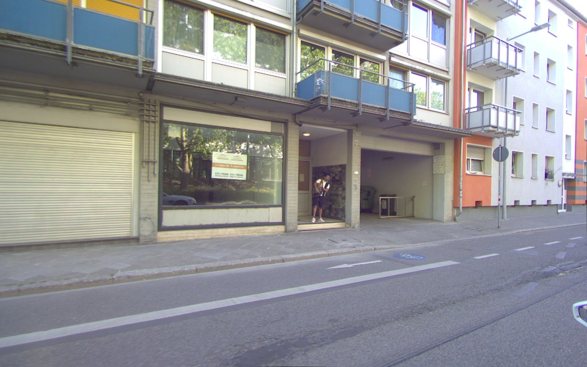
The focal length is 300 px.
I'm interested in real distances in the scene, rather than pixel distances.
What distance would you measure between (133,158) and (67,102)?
5.56 ft

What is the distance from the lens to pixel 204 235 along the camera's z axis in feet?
26.7

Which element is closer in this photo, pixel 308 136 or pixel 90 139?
pixel 90 139

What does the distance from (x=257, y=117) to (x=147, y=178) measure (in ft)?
11.0

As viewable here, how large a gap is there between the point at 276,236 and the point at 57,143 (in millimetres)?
5567

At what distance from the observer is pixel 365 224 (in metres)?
11.0

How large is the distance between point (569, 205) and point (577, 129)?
16.3ft

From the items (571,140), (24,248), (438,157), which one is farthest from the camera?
(571,140)

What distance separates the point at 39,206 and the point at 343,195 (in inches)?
329

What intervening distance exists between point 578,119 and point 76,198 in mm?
27839

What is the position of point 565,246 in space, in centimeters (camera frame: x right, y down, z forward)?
(736, 160, 822)

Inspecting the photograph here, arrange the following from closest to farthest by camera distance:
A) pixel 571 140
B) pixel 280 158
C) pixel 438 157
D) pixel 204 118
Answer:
1. pixel 204 118
2. pixel 280 158
3. pixel 438 157
4. pixel 571 140

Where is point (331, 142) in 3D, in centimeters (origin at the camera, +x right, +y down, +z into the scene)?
(135, -157, 1149)

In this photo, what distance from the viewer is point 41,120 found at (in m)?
6.39

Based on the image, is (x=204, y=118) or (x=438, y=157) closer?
(x=204, y=118)

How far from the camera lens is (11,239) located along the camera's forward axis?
20.3ft

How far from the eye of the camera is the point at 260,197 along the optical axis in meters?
10.6

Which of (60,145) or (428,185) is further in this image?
(428,185)

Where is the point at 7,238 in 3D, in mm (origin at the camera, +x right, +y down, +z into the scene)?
(-5890, 1025, 6145)

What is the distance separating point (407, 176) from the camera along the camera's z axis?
1502 centimetres

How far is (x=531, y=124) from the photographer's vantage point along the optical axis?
17275 millimetres

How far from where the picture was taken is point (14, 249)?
6146mm

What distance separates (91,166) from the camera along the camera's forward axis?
22.5ft
